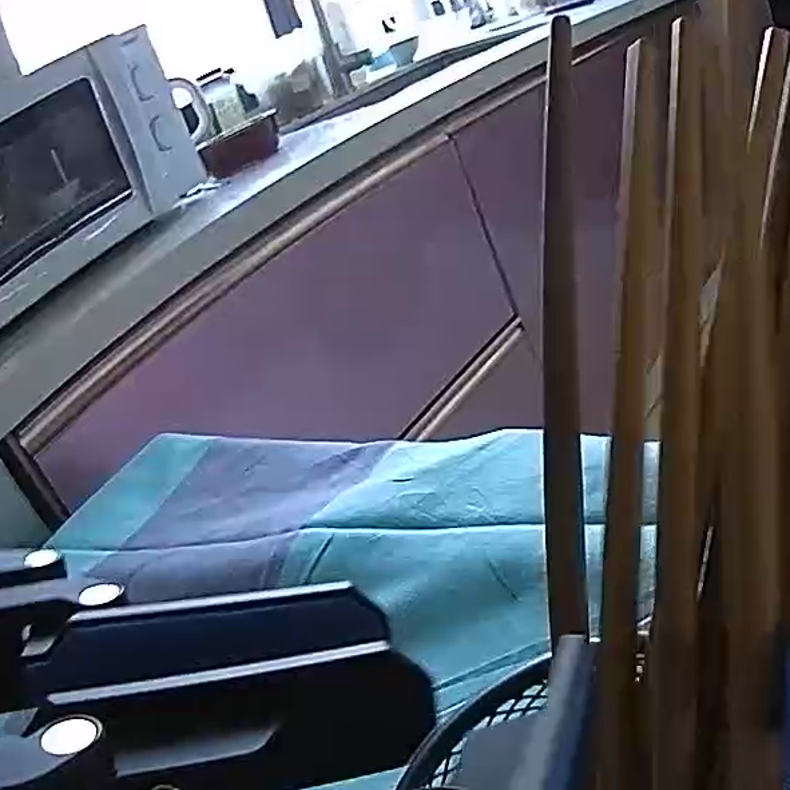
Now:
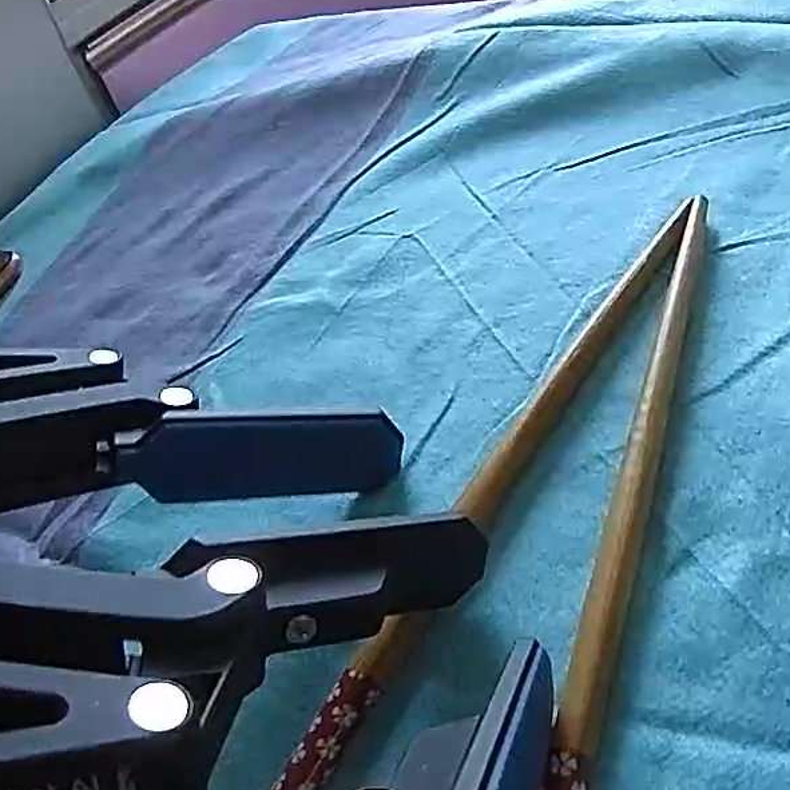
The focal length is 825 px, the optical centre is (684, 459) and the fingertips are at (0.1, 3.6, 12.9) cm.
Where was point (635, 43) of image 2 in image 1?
[438, 562]
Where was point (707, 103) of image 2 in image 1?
[490, 638]
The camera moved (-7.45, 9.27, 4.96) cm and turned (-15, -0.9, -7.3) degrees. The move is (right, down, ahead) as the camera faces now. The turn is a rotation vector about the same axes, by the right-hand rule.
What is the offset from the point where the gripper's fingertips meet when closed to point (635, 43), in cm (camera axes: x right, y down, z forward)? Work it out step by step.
Match in image 1: (438, 562)
Lens distortion: too large to triangulate
Depth ~ 26.7 cm
Right of the camera ~ -1.8 cm
Down from the camera ~ -14.8 cm
From the fingertips = (right, down, depth) - fingertips = (-1.8, -14.8, 26.7) - (0.1, 3.6, 12.9) = (-1.9, -18.4, 13.8) cm
Would closing now pinch that exact spot? no
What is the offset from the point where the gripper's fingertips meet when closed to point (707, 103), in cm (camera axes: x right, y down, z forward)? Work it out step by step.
Match in image 1: (490, 638)
Lens distortion: too large to triangulate
Depth ~ 24.6 cm
Right of the camera ~ 0.7 cm
Down from the camera ~ -11.4 cm
From the fingertips = (right, down, depth) - fingertips = (0.7, -11.4, 24.6) - (0.1, 3.6, 12.9) = (0.6, -15.0, 11.7) cm
Would closing now pinch that exact spot? no
